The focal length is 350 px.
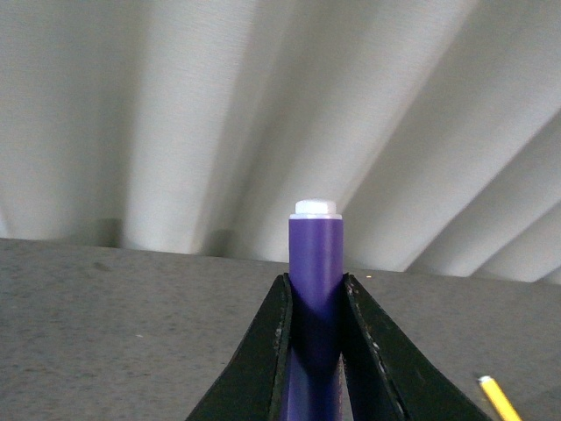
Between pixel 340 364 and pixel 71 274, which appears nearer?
pixel 340 364

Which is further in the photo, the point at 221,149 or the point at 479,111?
the point at 479,111

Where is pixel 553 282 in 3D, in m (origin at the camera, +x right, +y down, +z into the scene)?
(0.509, 0.125, 0.644)

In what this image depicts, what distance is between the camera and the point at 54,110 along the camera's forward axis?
267 millimetres

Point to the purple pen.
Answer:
[316,290]

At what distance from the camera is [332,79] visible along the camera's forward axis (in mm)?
301

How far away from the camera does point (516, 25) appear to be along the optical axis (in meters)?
0.30

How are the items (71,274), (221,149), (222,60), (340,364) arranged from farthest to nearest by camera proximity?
(71,274), (221,149), (222,60), (340,364)

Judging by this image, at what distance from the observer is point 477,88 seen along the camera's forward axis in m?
0.33

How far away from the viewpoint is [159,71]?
0.832ft

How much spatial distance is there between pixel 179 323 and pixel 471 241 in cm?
41.8

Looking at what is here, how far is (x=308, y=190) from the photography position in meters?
0.37

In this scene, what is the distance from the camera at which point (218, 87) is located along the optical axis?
25.6 cm

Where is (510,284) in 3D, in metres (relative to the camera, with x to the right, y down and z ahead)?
(0.391, 0.117, 0.588)

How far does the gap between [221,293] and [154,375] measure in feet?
0.35

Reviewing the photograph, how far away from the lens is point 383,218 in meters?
0.45

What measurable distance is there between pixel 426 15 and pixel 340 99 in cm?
8.8
